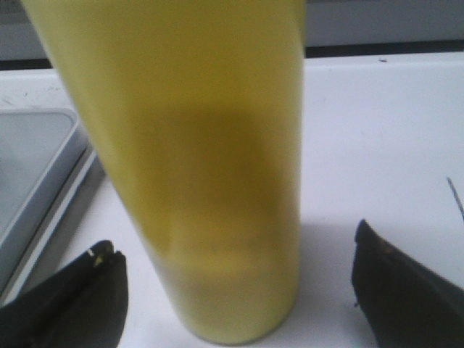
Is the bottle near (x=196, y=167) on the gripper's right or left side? Easy: left.
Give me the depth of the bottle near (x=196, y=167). It's roughly 8.7 centimeters from the lens.
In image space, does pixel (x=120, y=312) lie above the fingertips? No.
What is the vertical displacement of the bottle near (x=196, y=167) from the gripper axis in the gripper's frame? Estimate: 4.0 centimeters up.
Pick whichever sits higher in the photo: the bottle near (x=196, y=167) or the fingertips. In the photo, the bottle near (x=196, y=167) appears higher than the fingertips.
